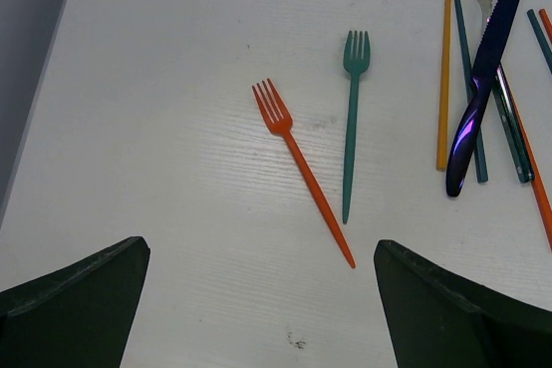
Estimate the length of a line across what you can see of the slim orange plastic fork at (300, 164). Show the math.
Physical span ≈ 18.0 cm
Edge pixels: (260, 84), (352, 267)
Span in pixels = sqrt((352 - 260)^2 + (267 - 84)^2) = 205 px
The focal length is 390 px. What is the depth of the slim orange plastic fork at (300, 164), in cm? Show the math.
Depth = focal length * physical span / span in pixels = 390 * 18.0 / 205 = 34.2 cm
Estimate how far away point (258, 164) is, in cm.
33.9
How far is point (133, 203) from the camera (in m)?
0.34
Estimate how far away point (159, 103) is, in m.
0.36
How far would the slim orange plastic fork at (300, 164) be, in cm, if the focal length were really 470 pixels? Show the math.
Depth = focal length * physical span / span in pixels = 470 * 18.0 / 205 = 41.3 cm
